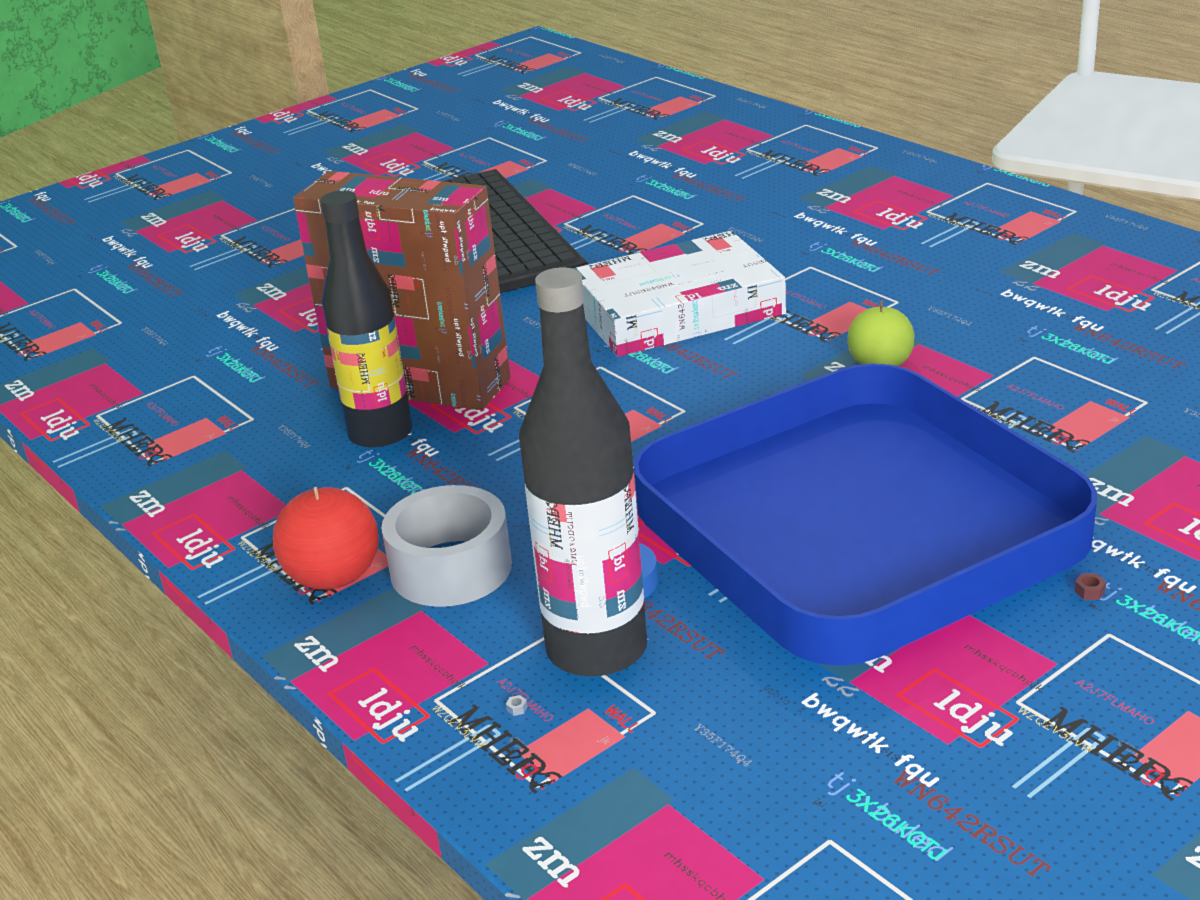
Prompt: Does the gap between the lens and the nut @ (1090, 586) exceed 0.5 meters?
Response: yes

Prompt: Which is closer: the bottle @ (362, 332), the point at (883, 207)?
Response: bottle @ (362, 332)

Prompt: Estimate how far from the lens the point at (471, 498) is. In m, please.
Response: 1.29

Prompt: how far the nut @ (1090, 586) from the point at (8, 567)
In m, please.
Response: 1.92

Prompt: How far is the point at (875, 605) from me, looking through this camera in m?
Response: 1.20

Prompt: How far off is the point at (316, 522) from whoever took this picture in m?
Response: 1.23

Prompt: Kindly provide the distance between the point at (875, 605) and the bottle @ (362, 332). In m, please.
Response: 0.50

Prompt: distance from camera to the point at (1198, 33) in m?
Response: 4.27

